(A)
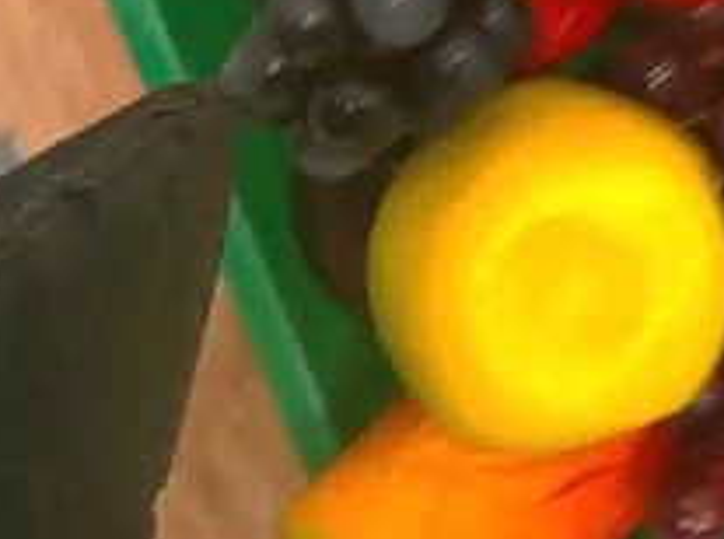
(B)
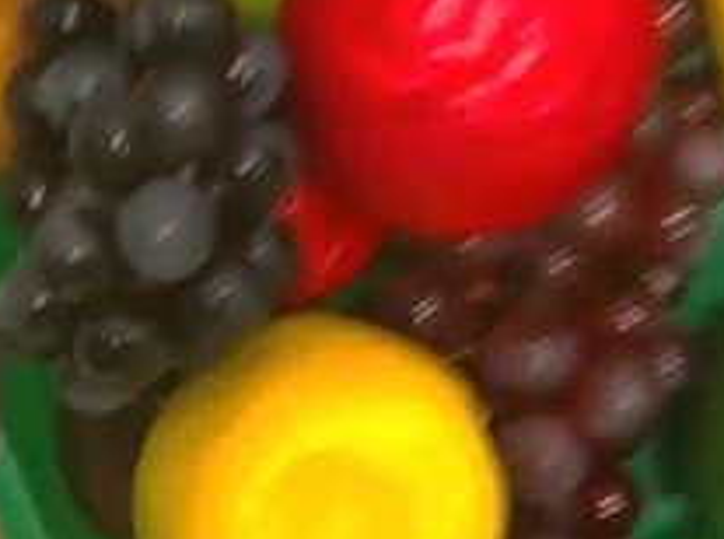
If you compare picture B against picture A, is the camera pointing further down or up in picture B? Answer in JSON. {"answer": "up"}
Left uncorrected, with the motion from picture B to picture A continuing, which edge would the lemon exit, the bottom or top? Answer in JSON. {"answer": "top"}
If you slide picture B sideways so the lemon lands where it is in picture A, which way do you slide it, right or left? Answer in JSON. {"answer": "right"}
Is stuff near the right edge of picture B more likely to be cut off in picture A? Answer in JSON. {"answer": "yes"}
